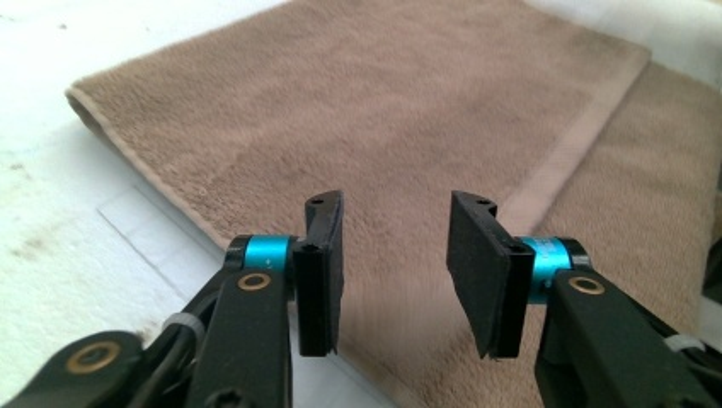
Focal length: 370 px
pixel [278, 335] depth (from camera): 5.7 centimetres
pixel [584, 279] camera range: 7.2 centimetres
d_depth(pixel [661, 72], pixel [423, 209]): 11.9 centimetres
